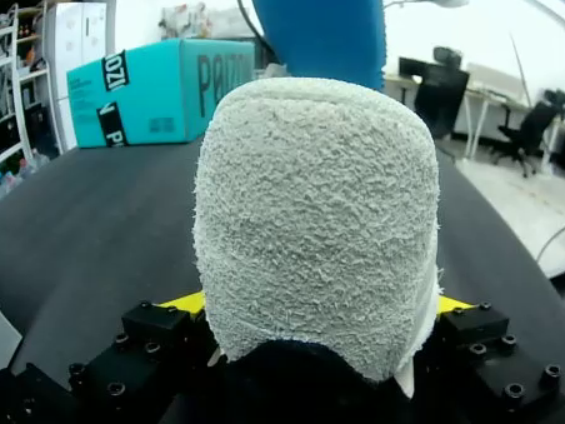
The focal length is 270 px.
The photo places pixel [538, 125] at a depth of 166 cm.
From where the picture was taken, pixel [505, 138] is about 241 cm away.
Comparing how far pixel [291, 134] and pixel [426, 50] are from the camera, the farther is pixel [426, 50].
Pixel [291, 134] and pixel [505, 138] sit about 382 cm from each other.
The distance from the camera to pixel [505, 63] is 209 cm.
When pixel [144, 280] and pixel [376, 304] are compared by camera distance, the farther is pixel [144, 280].
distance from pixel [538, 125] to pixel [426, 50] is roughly 157 cm
